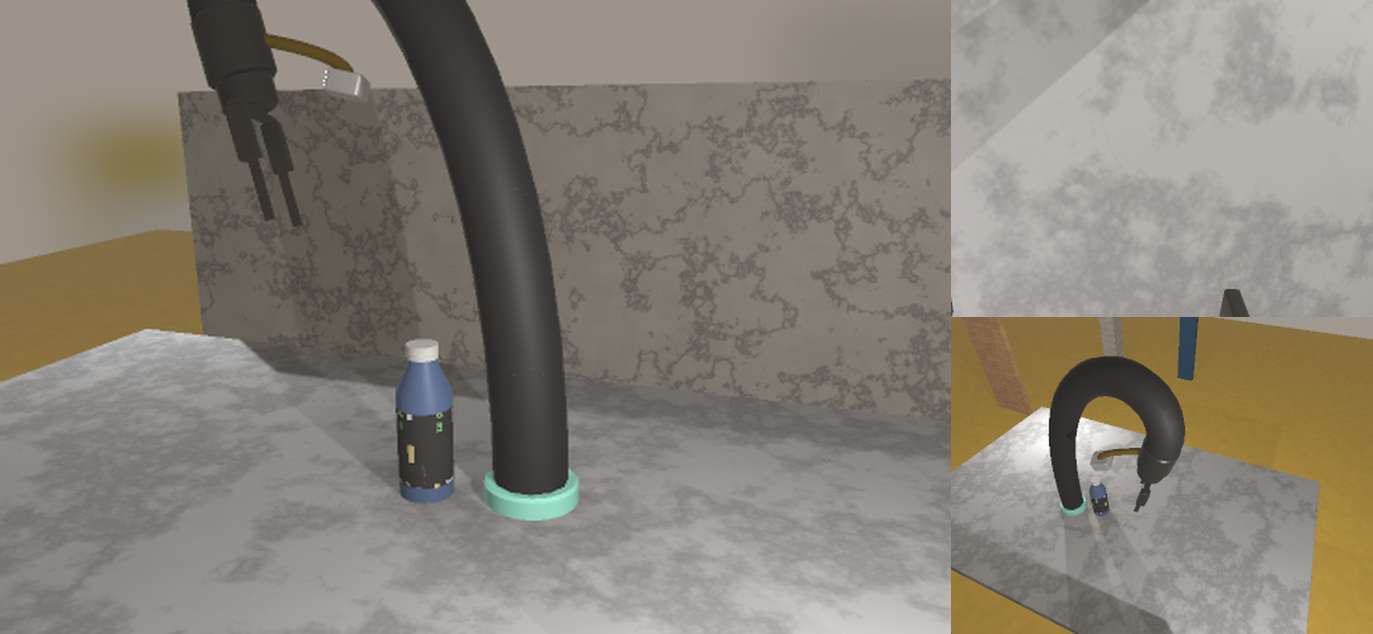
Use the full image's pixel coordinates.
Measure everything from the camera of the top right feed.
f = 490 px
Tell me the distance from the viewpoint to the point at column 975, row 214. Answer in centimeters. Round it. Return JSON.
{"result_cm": 35}
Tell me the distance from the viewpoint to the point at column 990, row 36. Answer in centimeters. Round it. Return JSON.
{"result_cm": 34}
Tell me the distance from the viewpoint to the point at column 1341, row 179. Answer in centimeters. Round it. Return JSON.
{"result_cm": 47}
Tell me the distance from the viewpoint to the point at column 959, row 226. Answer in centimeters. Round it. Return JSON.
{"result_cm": 35}
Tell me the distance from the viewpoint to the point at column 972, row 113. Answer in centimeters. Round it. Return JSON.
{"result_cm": 34}
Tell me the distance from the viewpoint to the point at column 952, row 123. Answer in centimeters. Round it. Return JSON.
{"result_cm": 34}
